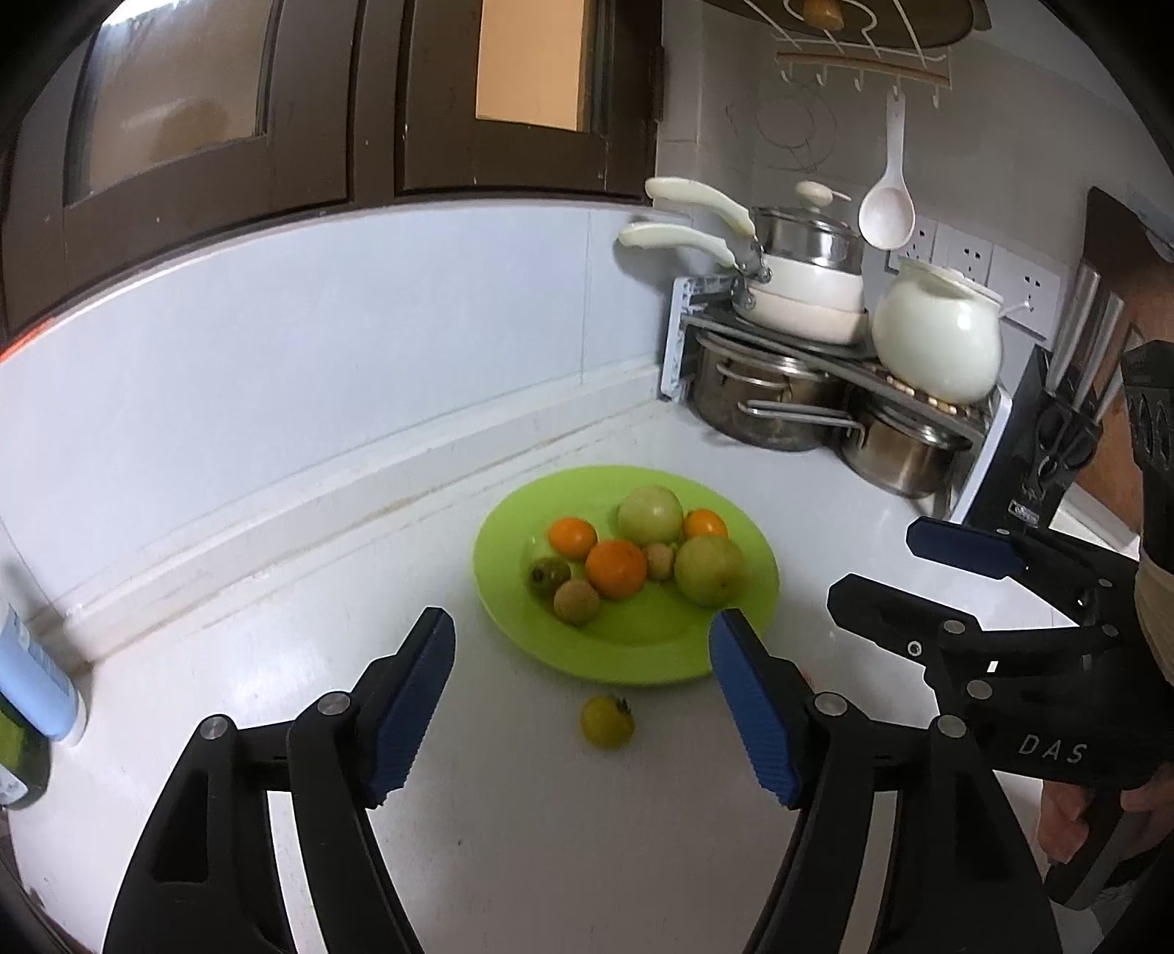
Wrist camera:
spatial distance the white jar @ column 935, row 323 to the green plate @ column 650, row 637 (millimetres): 375
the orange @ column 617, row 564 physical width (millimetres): 40
